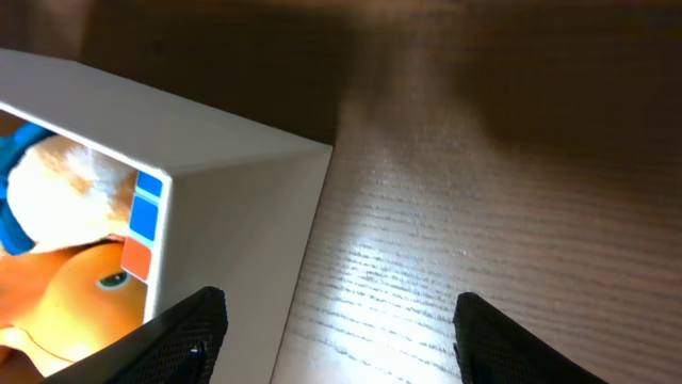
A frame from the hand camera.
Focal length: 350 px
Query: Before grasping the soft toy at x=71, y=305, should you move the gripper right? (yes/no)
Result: No
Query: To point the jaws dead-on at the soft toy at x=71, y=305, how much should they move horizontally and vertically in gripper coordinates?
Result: Shift 113 millimeters to the left and 34 millimeters down.
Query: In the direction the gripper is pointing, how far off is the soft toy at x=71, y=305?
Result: I'd say 39 millimeters.
